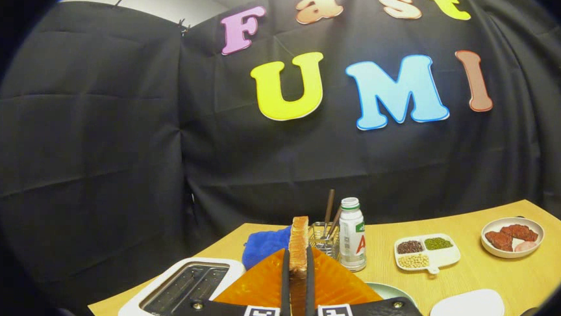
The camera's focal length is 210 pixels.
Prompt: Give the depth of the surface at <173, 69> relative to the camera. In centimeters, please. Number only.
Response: 97.1

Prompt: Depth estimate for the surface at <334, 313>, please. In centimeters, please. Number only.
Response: 5.6

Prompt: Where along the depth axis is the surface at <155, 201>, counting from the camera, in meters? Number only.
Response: 0.843

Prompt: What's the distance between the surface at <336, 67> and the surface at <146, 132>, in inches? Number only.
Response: 34.4

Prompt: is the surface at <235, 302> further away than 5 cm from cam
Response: yes

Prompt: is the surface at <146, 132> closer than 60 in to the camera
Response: yes

